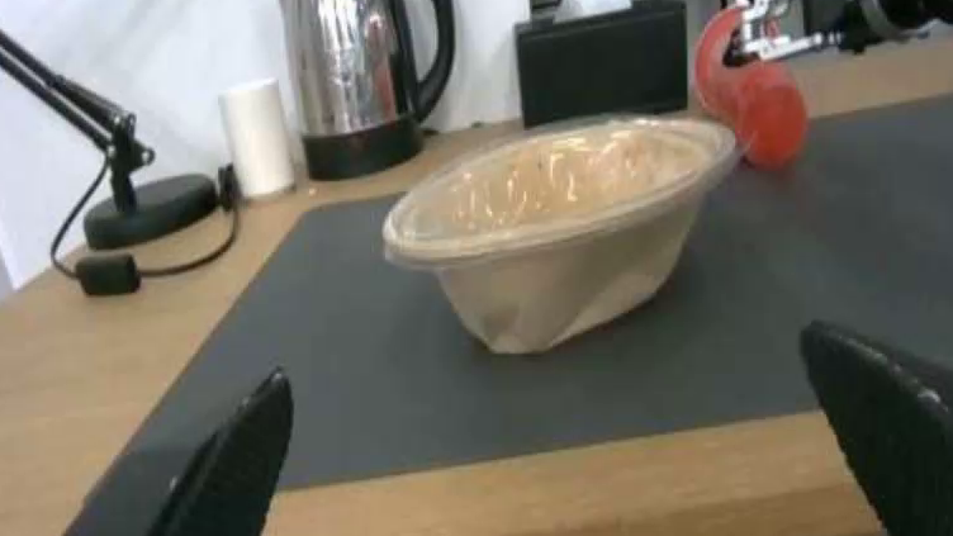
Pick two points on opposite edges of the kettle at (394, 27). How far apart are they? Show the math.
True span ≈ 19.7 cm
Opposite edges: (287, 46), (452, 18)
Span in pixels = √((452 − 287)² + (46 − 18)²) = 167 px
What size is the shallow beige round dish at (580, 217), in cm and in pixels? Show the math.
True span ≈ 16.6 cm
Opposite edges: (441, 282), (733, 147)
Span in pixels = √((733 − 441)² + (282 − 147)²) = 322 px
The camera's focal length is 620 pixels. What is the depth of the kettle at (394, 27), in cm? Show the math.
Depth = focal length × true span / span in pixels = 620 × 19.7 / 167 = 73.1 cm
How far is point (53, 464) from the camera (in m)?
0.347
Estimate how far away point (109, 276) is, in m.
0.547
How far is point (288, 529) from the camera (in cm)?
26.4
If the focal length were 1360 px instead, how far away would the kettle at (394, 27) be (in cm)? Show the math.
Depth = focal length × true span / span in pixels = 1360 × 19.7 / 167 = 160.4 cm
